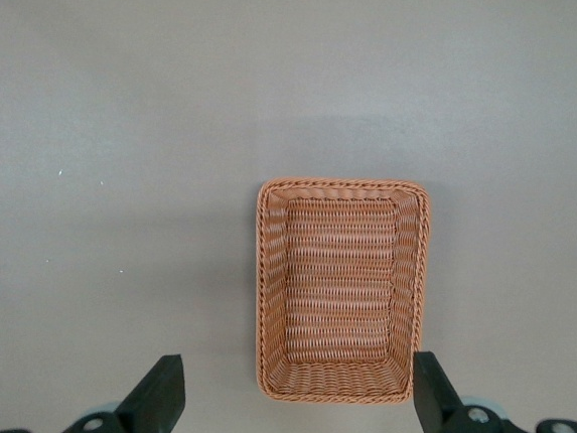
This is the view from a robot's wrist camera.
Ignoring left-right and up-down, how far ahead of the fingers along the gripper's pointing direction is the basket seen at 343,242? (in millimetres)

About 442 millimetres along the axis.

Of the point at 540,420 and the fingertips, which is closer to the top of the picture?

The fingertips are closer to the top edge than the point at 540,420.

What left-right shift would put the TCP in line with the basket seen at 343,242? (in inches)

Estimate: 1.8 inches right.

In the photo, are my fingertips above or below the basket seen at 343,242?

In the photo, the fingertips are below the basket seen at 343,242.

